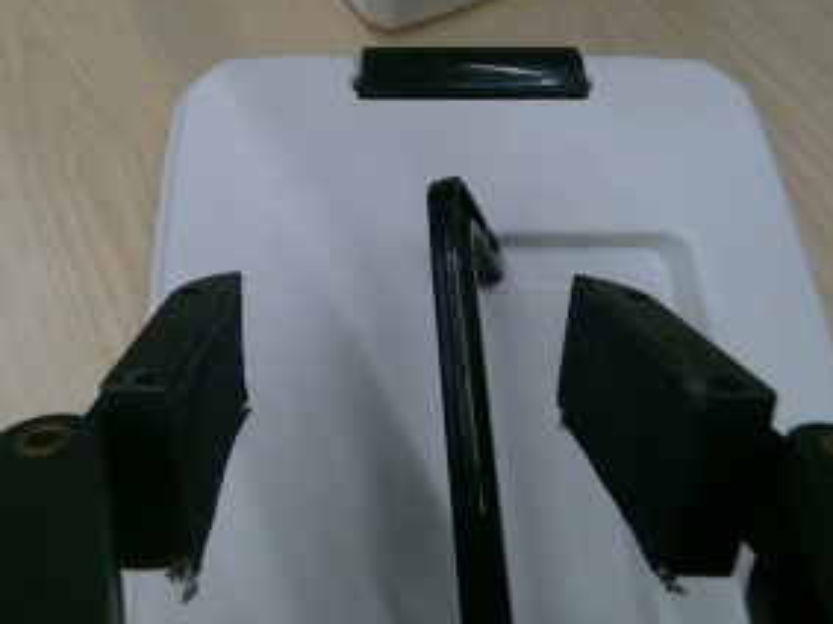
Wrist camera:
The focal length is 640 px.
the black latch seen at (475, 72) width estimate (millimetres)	16
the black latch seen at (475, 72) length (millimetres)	69
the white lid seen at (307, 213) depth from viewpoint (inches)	7.0
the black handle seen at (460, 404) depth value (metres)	0.124
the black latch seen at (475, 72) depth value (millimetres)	192
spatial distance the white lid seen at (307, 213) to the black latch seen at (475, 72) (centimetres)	6.8
